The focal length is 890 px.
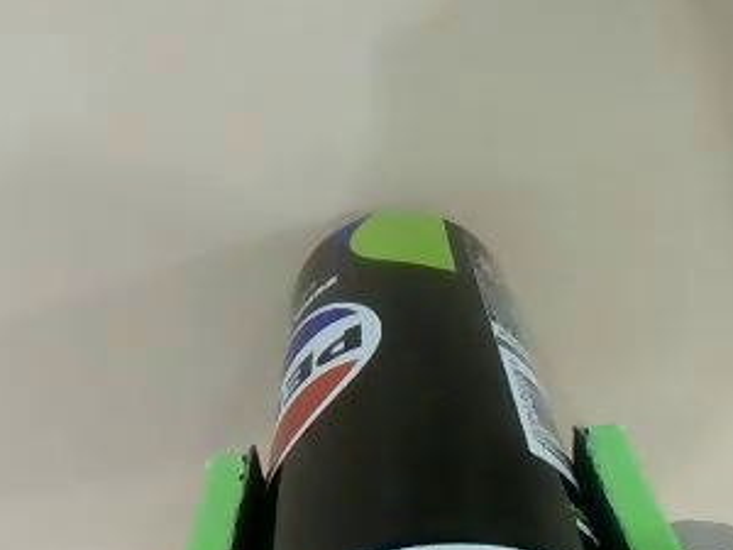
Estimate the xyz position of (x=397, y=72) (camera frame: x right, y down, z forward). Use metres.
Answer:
(0.007, -0.049, 0.213)

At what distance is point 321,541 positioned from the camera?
0.381 ft

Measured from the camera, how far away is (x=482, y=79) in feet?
0.70

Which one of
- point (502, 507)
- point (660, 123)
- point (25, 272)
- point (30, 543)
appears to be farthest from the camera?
point (30, 543)

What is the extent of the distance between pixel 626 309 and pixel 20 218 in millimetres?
168

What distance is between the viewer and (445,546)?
0.355ft

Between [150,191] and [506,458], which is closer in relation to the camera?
[506,458]

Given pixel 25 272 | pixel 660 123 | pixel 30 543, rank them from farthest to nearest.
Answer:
pixel 30 543
pixel 25 272
pixel 660 123

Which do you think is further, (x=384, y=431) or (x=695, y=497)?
(x=695, y=497)

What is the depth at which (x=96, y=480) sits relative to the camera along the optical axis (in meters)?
0.27

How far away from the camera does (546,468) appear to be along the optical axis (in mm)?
129

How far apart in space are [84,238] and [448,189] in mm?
99

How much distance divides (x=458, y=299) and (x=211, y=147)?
9.0 centimetres

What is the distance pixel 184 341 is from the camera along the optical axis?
9.60 inches

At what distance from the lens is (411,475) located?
12.1 cm

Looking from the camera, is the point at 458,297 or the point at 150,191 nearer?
the point at 458,297

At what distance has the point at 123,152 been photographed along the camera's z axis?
22.4cm

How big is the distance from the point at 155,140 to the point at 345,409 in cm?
11.2

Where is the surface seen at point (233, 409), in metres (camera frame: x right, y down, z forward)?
(-0.038, 0.039, 0.252)

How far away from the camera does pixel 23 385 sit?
25.3 cm

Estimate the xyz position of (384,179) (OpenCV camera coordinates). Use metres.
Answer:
(0.005, -0.024, 0.223)

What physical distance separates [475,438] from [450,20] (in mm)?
116

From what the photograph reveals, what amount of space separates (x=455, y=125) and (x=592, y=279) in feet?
0.18
